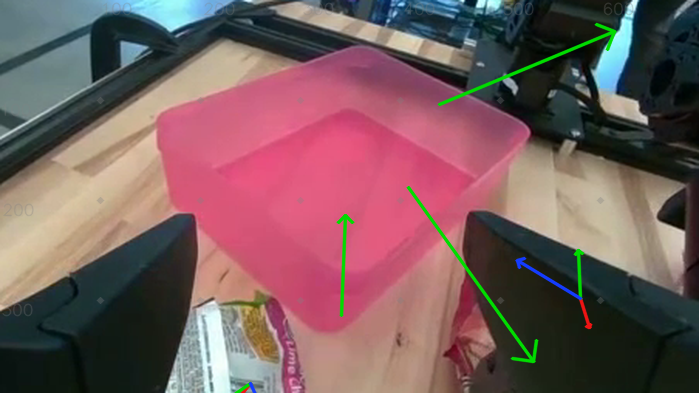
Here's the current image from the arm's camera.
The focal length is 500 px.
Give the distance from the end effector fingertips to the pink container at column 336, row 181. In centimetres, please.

31.9 centimeters

